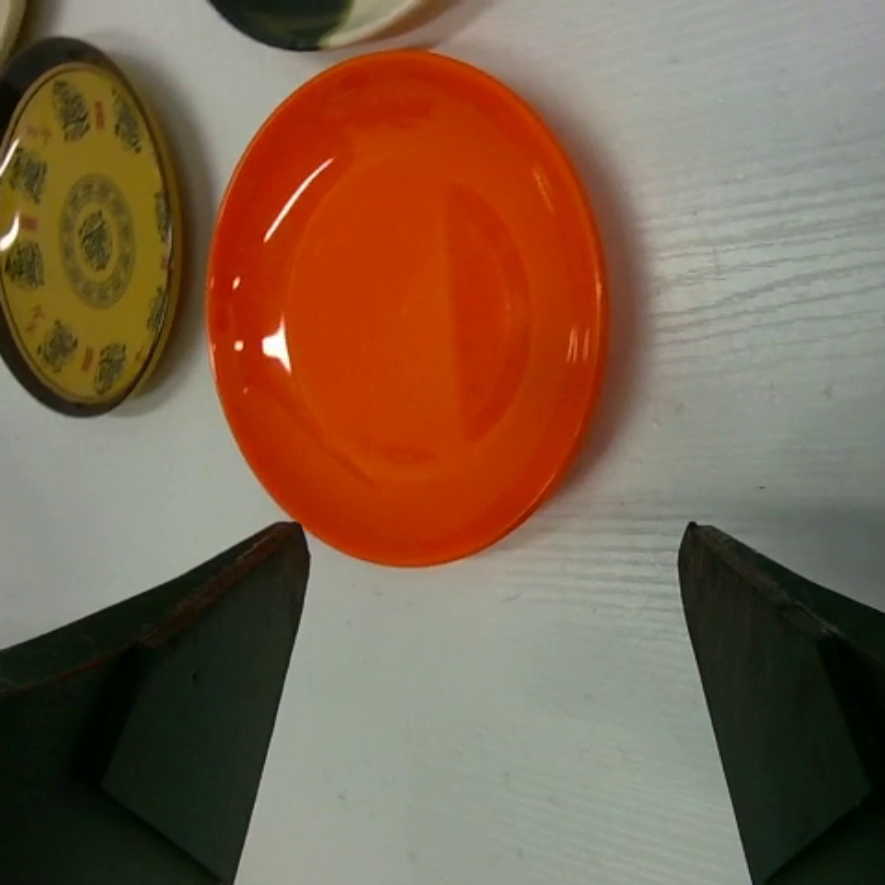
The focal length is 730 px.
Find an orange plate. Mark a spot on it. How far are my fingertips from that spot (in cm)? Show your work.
Where the fingertips would meet: pixel (489, 541), depth ≈ 14.9 cm
Orange plate: pixel (408, 299), depth ≈ 22.5 cm
Ahead = object depth - fingertip depth = 22.5 - 14.9 = 7.6 cm
Right of the fingertips ≈ -2.5 cm
Down from the fingertips ≈ -6.4 cm
Total distance = √(ahead² + right² + down²) = √(7.6² + (-2.5)² + (-6.4)²) = 10.2 cm
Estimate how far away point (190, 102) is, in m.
0.269
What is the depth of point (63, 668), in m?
0.075
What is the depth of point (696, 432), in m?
0.188
